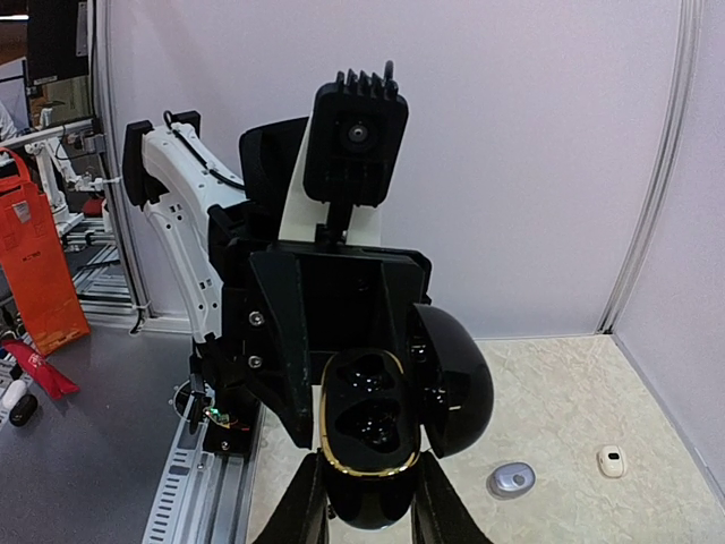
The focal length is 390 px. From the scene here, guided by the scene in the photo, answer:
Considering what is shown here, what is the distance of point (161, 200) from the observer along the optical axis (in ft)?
1.41

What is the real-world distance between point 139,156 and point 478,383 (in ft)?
1.50

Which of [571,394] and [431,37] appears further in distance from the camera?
[571,394]

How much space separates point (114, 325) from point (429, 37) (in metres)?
0.79

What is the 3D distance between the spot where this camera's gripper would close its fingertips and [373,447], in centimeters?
2.2

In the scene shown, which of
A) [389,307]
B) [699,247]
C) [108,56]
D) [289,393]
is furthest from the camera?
[699,247]

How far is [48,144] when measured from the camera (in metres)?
0.86

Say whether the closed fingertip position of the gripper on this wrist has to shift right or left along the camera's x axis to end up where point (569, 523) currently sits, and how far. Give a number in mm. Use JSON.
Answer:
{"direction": "right", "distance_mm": 269}

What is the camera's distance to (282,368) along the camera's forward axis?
4.67 inches

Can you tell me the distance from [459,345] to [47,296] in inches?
29.91

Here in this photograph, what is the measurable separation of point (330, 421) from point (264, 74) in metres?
0.56

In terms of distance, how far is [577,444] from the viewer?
1.625 feet

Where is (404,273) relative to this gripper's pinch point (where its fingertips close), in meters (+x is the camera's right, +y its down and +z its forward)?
(0.016, -0.051, 0.072)

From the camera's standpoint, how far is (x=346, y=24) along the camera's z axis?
487 millimetres

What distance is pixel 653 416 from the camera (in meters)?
0.53

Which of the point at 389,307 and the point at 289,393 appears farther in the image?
the point at 389,307

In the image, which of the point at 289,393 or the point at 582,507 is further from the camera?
the point at 582,507

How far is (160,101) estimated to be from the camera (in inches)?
20.59

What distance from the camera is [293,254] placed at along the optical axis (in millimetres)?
162

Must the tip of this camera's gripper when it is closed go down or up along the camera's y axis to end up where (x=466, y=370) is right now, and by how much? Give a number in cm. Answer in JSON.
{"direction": "up", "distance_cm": 3.3}

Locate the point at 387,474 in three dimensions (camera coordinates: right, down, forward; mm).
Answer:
(5, 42, 72)

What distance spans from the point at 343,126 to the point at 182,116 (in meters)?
0.38

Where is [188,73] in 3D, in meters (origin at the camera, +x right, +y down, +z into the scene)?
(-0.273, -0.308, 0.505)

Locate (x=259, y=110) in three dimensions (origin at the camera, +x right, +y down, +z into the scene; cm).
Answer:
(-16.0, -24.7, 54.6)

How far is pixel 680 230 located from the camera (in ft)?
1.84

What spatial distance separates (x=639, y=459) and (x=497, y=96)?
2.057 ft

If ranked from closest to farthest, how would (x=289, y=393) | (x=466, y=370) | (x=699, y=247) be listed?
(x=466, y=370)
(x=289, y=393)
(x=699, y=247)
